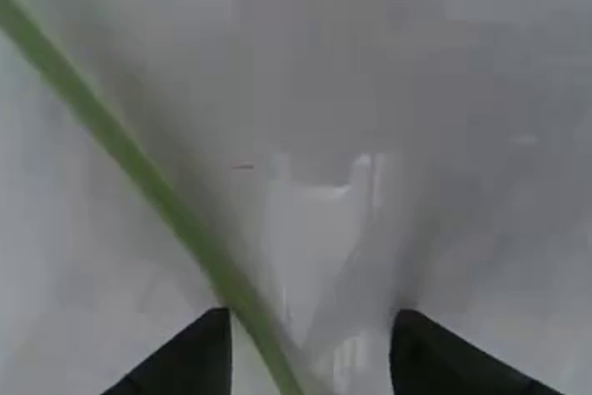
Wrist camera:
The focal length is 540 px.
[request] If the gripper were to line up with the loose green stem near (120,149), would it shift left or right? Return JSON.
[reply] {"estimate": "left"}
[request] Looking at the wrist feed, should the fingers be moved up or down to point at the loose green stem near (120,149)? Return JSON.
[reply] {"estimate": "up"}
